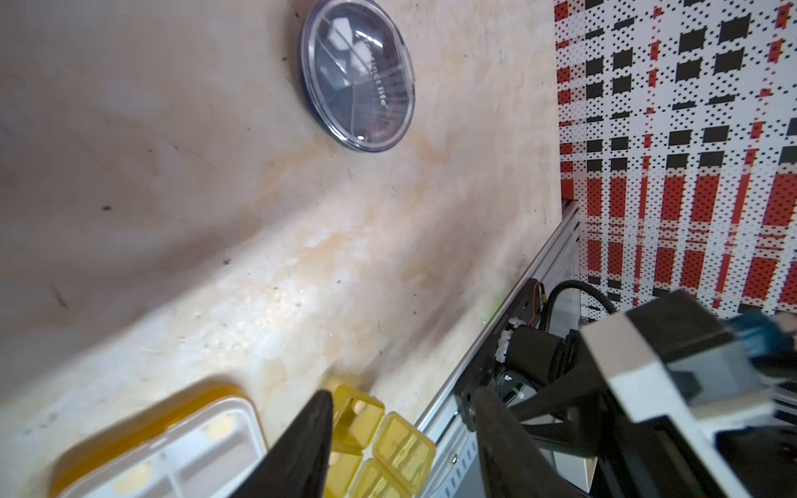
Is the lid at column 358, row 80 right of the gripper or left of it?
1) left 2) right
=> 1)
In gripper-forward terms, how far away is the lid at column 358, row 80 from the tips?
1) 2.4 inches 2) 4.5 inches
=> 2)
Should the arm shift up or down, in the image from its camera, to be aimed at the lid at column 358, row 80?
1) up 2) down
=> 1)
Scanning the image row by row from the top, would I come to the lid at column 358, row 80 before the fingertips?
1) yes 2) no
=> 1)
